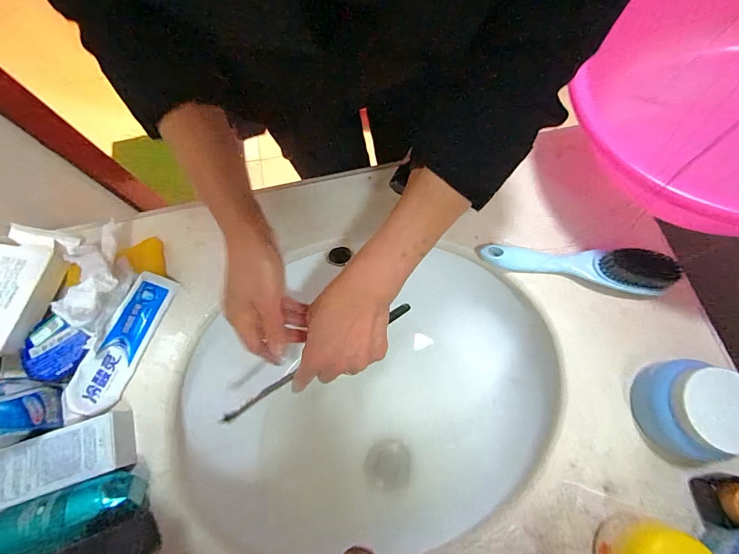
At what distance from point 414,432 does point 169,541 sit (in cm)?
28.6

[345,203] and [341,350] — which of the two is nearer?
[341,350]

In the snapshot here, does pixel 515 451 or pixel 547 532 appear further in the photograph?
pixel 515 451

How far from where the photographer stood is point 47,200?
0.528 meters

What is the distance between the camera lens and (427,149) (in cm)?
36.3

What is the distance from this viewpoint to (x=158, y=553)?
348 millimetres

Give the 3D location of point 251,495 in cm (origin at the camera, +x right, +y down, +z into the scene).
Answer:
(-14.1, 26.4, 46.1)

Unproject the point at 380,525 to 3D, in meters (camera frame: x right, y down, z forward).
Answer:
(0.015, 0.304, 0.458)

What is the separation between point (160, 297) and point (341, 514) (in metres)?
0.341

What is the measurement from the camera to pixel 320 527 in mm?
460

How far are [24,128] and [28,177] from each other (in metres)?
0.071

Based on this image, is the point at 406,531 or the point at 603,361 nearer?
the point at 603,361

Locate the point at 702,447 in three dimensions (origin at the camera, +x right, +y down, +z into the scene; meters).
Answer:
(0.284, 0.145, 0.302)

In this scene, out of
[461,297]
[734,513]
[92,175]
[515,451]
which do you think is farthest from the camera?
[92,175]

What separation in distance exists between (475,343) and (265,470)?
316 millimetres

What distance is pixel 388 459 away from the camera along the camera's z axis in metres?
0.493

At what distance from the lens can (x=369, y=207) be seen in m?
0.449

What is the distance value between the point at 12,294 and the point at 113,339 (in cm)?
10.6

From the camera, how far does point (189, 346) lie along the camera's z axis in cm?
41.7

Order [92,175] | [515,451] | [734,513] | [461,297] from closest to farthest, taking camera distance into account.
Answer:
1. [734,513]
2. [515,451]
3. [461,297]
4. [92,175]

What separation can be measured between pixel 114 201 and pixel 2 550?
0.501 meters

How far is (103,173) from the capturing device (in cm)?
63.8

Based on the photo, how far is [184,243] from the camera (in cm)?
44.5
